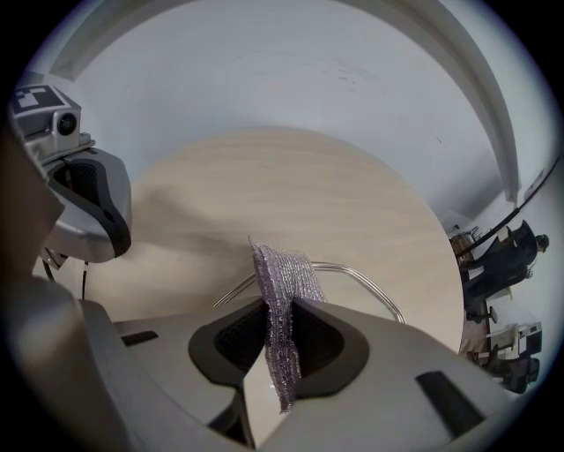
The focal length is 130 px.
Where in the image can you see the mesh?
[283,287]

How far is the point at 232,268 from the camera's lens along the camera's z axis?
180 millimetres

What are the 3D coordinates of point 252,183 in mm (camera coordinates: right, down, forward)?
(-68, -100, 284)

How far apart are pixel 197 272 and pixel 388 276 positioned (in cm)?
31.9

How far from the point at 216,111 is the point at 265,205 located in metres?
0.58

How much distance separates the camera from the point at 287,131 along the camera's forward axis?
496mm

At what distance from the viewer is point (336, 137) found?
21.66 inches

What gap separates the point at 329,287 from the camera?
180mm

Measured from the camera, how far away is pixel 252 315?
76mm

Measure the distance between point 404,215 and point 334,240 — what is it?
10.74 inches

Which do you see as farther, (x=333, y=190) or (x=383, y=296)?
(x=333, y=190)

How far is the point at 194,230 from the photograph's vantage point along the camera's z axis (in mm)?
204

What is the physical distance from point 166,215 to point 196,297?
0.17m

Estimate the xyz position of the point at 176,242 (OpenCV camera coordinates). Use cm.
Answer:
(-17.9, 2.4, 18.8)

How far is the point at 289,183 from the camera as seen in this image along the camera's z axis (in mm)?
297

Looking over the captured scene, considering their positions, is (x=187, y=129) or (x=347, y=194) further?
(x=187, y=129)

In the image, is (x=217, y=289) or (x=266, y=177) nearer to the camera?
(x=217, y=289)

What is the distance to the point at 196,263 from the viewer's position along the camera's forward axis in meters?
0.17
